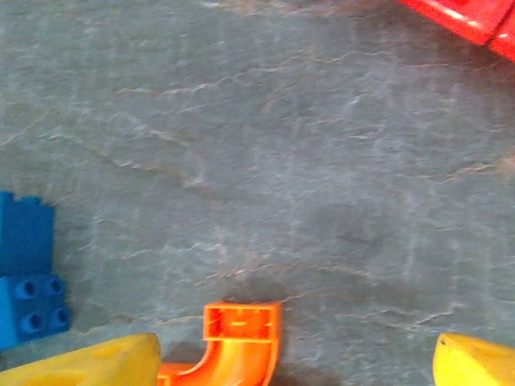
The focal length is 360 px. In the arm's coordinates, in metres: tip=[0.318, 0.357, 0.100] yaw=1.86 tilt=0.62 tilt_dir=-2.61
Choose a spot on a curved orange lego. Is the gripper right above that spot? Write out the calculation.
Curved orange lego: pixel (234, 370)
Where the gripper would land: (326, 313)
Offset right in the picture ≈ -0.041 m
Offset up in the picture ≈ -0.024 m
Picture right, in the arm's axes = (cos(yaw), sin(yaw)) = (cos(1.86), sin(1.86)) = (-0.285, 0.958)
Picture up, in the arm's axes = (-sin(yaw), cos(yaw)) = (-0.958, -0.285)
Move = offset right · picture right + offset up · picture up = -0.041 · (-0.285, 0.958) + (-0.024) · (-0.958, -0.285) = (0.035, -0.032) m
Target = tip + move = (0.318, 0.357) + (0.035, -0.032) = (0.353, 0.325) m
Length of the move = √(0.035² + (-0.032)²) = 0.047 m
Lined up (within 0.02 m)? 0.047 ≥ 0.02, so no
